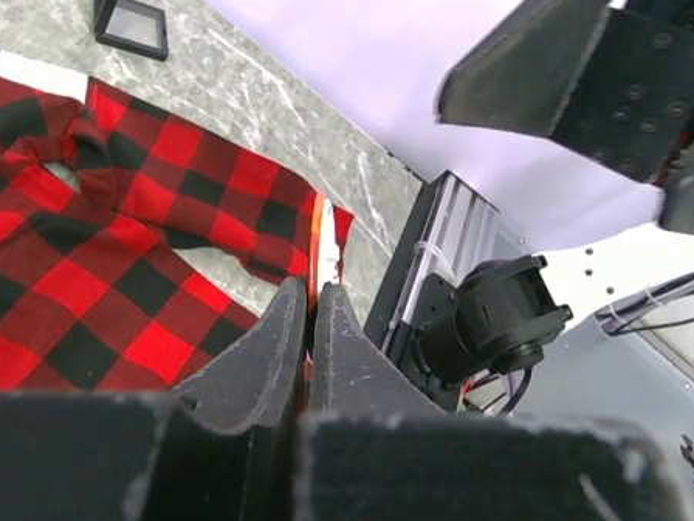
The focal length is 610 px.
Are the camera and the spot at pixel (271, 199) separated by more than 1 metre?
no
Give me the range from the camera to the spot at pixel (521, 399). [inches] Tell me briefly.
The spot at pixel (521, 399) sits 25.9 inches from the camera.
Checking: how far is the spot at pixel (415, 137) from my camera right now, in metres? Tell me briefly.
Measured from the camera, the spot at pixel (415, 137) is 0.785 metres away.
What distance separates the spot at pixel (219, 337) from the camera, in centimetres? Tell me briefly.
The distance from the camera to the spot at pixel (219, 337) is 47.8 centimetres.
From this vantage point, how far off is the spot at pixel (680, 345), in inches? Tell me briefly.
The spot at pixel (680, 345) appears at a camera distance of 37.4 inches.
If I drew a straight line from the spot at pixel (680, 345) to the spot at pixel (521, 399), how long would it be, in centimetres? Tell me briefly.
Straight-line distance, the spot at pixel (680, 345) to the spot at pixel (521, 399): 44.5 centimetres.
